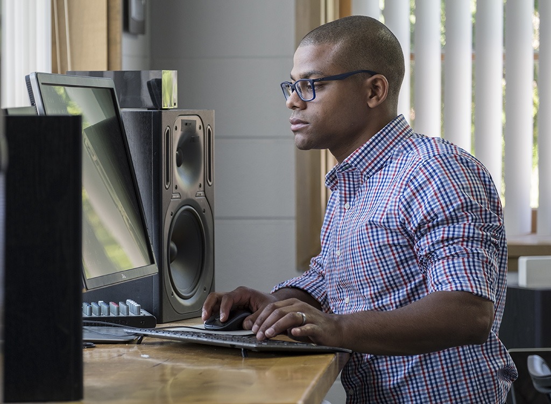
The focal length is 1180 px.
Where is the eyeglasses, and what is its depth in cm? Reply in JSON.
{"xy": [309, 84], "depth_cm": 214.5}
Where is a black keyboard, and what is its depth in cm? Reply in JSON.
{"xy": [235, 341], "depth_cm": 176.6}
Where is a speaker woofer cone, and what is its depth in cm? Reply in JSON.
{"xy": [186, 252], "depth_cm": 225.1}
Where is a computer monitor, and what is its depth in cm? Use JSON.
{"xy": [101, 178], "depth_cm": 187.5}
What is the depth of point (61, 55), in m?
2.867
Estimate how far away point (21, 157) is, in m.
1.453
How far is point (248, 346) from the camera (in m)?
1.742
